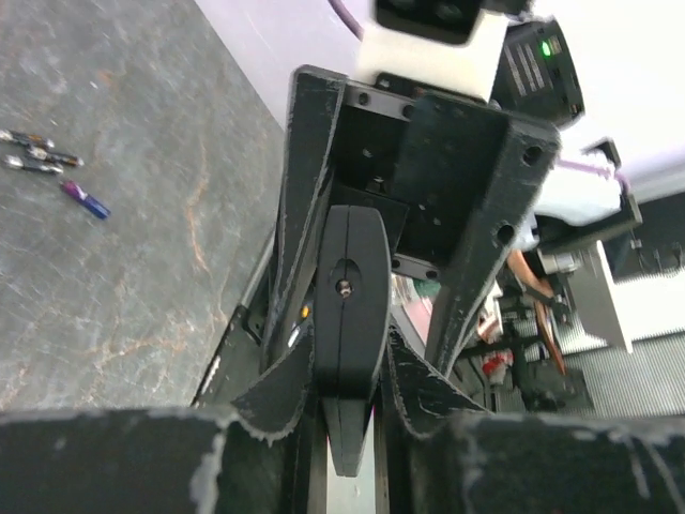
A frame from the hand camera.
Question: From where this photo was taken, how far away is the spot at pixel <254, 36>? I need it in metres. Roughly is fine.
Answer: 0.71

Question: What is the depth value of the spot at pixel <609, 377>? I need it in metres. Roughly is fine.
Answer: 3.97

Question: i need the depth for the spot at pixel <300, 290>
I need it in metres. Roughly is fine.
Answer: 0.19

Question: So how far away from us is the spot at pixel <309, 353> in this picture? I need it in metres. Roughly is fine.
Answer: 0.10

